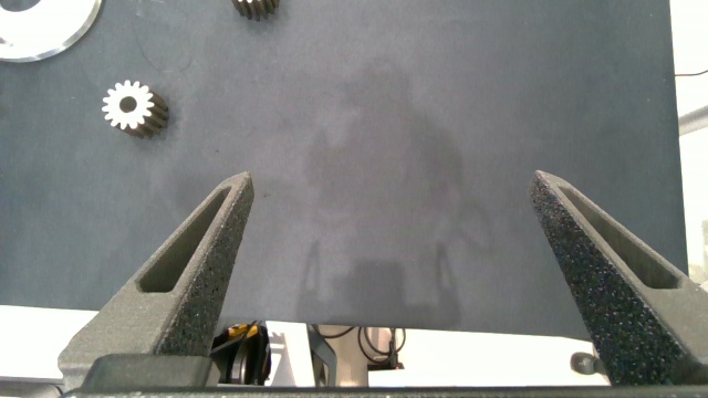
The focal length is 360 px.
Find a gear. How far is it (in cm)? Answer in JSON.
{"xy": [136, 108], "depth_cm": 29.1}
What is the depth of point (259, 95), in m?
0.319
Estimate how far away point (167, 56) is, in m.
0.324
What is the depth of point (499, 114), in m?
0.316
